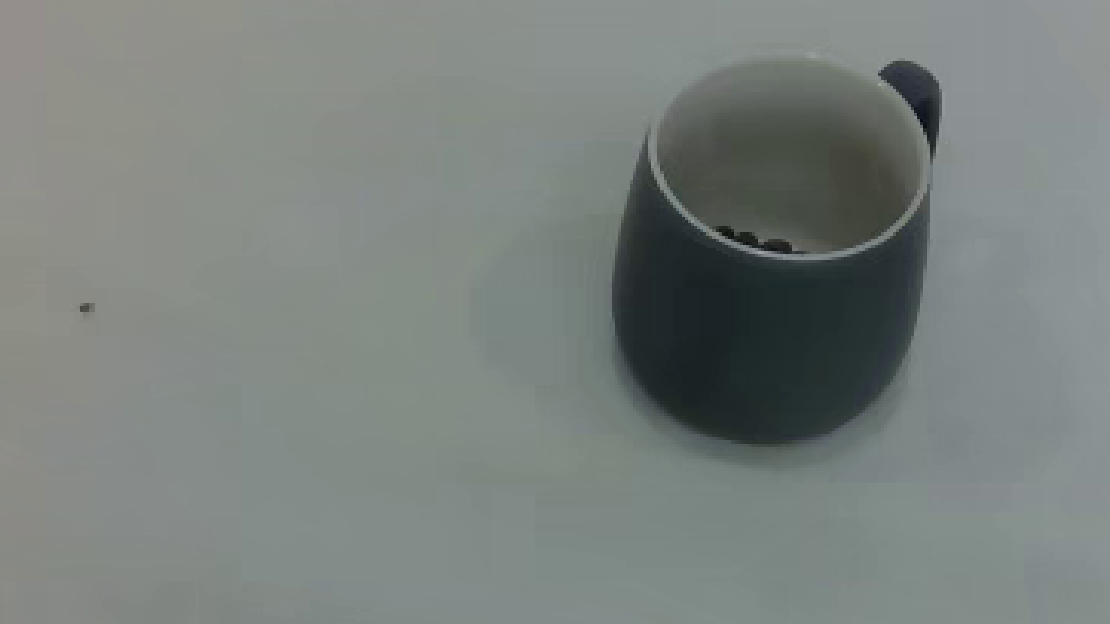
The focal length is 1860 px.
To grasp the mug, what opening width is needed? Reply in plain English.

My estimate is 3.4 in.

